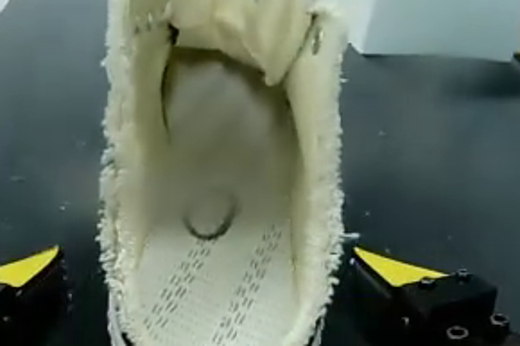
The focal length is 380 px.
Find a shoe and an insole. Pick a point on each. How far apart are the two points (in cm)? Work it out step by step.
Shoe: at (221, 199), depth ≈ 17.4 cm
Insole: at (214, 289), depth ≈ 13.4 cm
Offset across the image ≈ 2.8 cm
Depth offset = 17.4 - 13.4 = 4.0 cm
Distance = sqrt(offset across the image^2 + depth offset^2) = sqrt(2.8^2 + 4.0^2) = 4.9 cm
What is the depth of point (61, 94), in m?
0.25
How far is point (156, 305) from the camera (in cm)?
12.5
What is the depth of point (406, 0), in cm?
31.7
